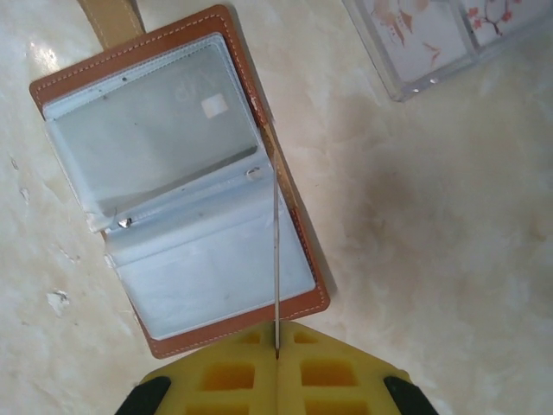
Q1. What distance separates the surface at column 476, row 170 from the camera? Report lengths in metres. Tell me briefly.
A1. Approximately 0.173m.

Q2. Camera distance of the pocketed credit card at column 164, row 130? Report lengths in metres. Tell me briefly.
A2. Its depth is about 0.161m.

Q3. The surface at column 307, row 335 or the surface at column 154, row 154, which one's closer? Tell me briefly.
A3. Closer: the surface at column 307, row 335

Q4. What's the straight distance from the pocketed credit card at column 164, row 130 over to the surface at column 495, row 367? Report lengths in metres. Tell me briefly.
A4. They're about 0.229m apart.

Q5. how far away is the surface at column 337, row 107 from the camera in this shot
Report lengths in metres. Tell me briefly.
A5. Its depth is about 0.167m.

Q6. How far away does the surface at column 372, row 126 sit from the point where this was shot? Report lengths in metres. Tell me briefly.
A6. 0.169m from the camera.

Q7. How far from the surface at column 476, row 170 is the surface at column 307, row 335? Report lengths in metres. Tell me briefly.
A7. My estimate is 0.142m.

